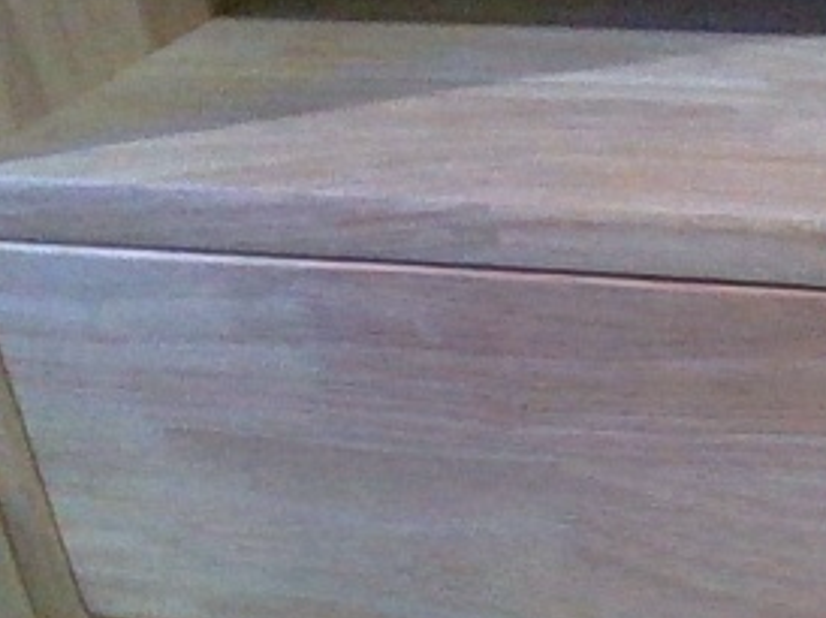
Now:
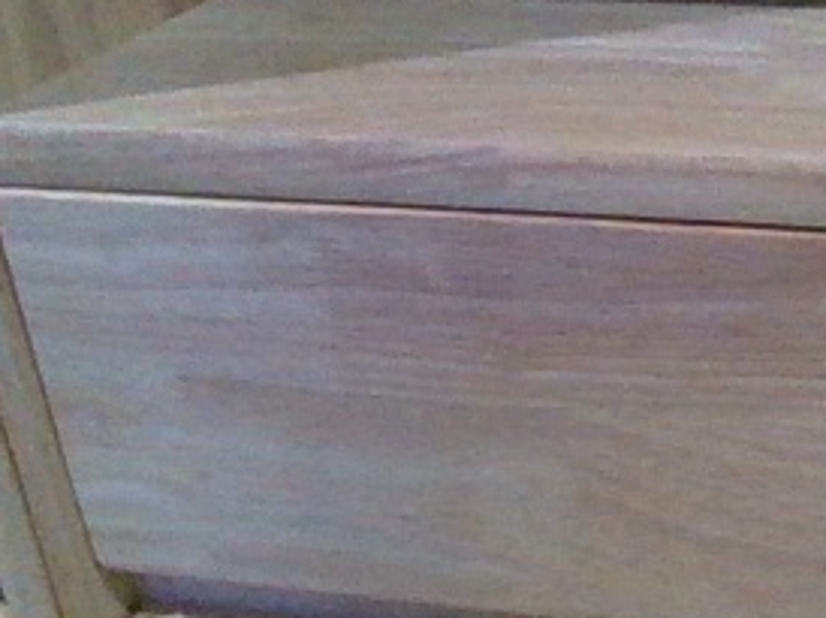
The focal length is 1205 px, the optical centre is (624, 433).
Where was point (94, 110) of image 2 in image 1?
[75, 160]
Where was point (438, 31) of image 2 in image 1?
[429, 65]
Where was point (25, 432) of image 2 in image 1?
[11, 482]
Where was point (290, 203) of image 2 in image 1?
[276, 258]
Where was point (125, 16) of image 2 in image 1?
[108, 52]
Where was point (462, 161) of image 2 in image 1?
[451, 218]
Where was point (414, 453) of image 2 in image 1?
[406, 506]
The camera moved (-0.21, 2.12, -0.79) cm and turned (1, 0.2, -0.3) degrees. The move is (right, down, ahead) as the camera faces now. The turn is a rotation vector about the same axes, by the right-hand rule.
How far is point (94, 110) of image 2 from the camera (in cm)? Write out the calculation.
Same point in image 1: (75, 160)
Lens distortion: small
Without the rotation = (75, 160) rotated by (-1, -0.2, 0.3) degrees = (73, 179)
Parallax in y = 179 − 110 = 69 px
Pixels from centre = 179 − 433 = -254 px
Depth = (focal length × move down − pixels from centre × move ahead) / parallax = (1205 × 2.12 − (-254) × (-0.79)) / 69 = (2554.6 − 200.66) / 69 = 2353.94 / 69 = 34.1 cm
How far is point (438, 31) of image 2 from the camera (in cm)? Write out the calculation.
Same point in image 1: (429, 65)
Lens distortion: small
Without the rotation = (429, 65) rotated by (-1, -0.2, 0.3) degrees = (428, 87)
Parallax in y = 87 − 31 = 56 px
Pixels from centre = 87 − 433 = -346 px
Depth = (focal length × move down − pixels from centre × move ahead) / parallax = (1205 × 2.12 − (-346) × (-0.79)) / 56 = (2554.6 − 273.34) / 56 = 2281.26 / 56 = 40.7 cm
